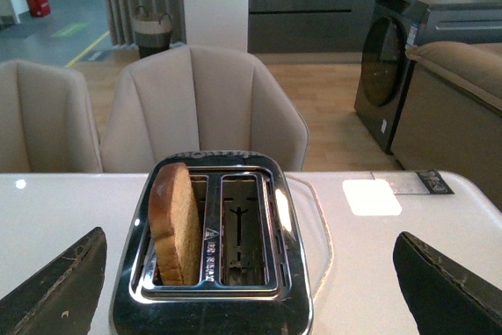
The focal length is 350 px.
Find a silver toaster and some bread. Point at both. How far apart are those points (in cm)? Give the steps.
Silver toaster: at (244, 318), depth ≈ 23.8 cm
Bread: at (172, 207), depth ≈ 28.9 cm
Difference across the image ≈ 8.9 cm
Depth difference = 28.9 - 23.8 = 5.1 cm
Straight-line distance = sqrt(difference across the image^2 + depth difference^2) = sqrt(8.9^2 + 5.1^2) = 10.3 cm
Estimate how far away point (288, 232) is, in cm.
31.3
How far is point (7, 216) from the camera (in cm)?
62.7
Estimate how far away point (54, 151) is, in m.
0.836
